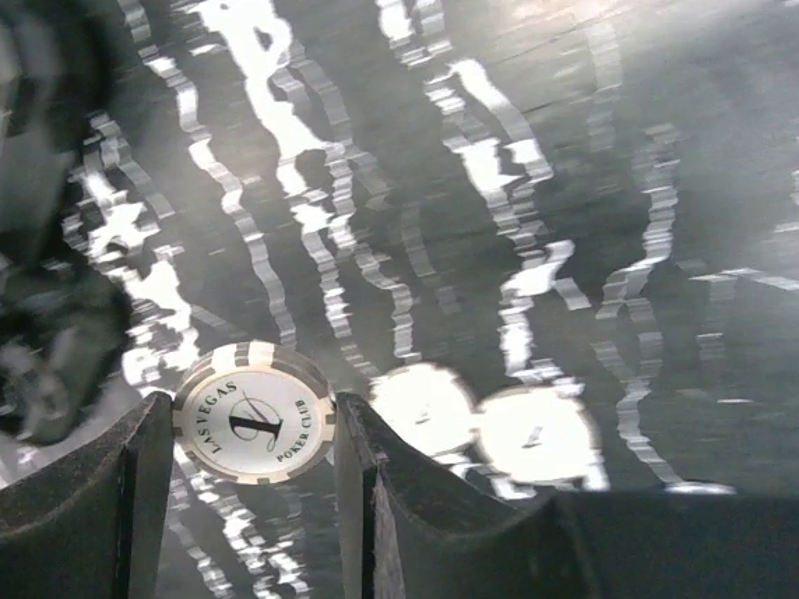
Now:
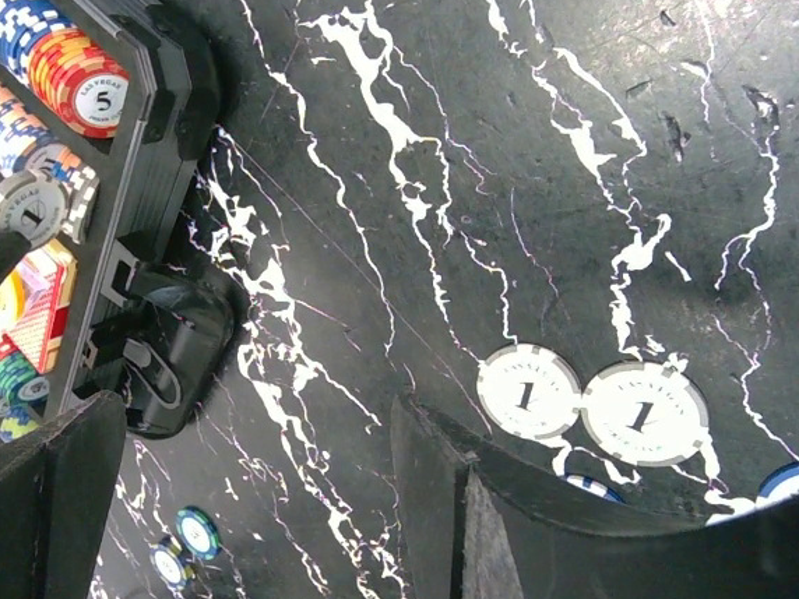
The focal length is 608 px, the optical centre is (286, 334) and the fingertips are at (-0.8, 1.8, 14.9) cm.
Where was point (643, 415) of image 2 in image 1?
[534, 436]
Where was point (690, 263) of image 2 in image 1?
[587, 290]
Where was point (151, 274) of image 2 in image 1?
[24, 278]
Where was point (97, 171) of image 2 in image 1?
out of view
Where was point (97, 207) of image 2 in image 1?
out of view
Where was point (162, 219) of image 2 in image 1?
[33, 217]
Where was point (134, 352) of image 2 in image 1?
[10, 359]
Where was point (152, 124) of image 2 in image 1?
[16, 115]
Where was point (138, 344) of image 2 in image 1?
[14, 350]
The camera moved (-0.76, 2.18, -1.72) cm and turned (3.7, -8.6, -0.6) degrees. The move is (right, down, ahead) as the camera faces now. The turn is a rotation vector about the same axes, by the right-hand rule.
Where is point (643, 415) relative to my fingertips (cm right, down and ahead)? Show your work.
Same point in image 1: (534, 436)
Lens distortion: small
Without the rotation = (534, 436) rotated by (-3.7, 8.6, 0.6) degrees = (651, 490)
Disparity in y = 490 − 415 = 75 px
Pixels from centre = 490 − 334 = 156 px
Depth = (focal length × move down − pixels from centre × move ahead) / disparity = (608 × 2.18 − 156 × (-1.72)) / 75 = (1325.44 − (-268.32)) / 75 = 1593.76 / 75 = 21.3 cm
Right of the camera = (x − centre x) × depth / focal length = (643 − 286) × 21.3 / 608 = 12.5 cm
Down from the camera = (y − centre y) × depth / focal length = (415 − 334) × 21.3 / 608 = 2.8 cm
Offset = (right, down, depth) − fingertips = (12.5, 2.8, 21.3) − (-0.8, 1.8, 14.9) = (13.3, 1.0, 6.4) cm
Between the fingers? no
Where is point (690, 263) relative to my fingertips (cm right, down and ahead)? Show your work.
Same point in image 1: (587, 290)
Lens distortion: small
Without the rotation = (587, 290) rotated by (-3.7, 8.6, 0.6) degrees = (710, 331)
Disparity in y = 331 − 263 = 68 px
Pixels from centre = 331 − 334 = -3 px
Depth = (focal length × move down − pixels from centre × move ahead) / disparity = (608 × 2.18 − (-3) × (-1.72)) / 68 = (1325.44 − 5.16) / 68 = 1320.28 / 68 = 19.4 cm
Right of the camera ≈ 13.1 cm
Down from the camera ≈ -2.3 cm
Offset = (right, down, depth) − fingertips = (13.1, -2.3, 19.4) − (-0.8, 1.8, 14.9) = (13.9, -4.1, 4.5) cm
Between the fingers? no
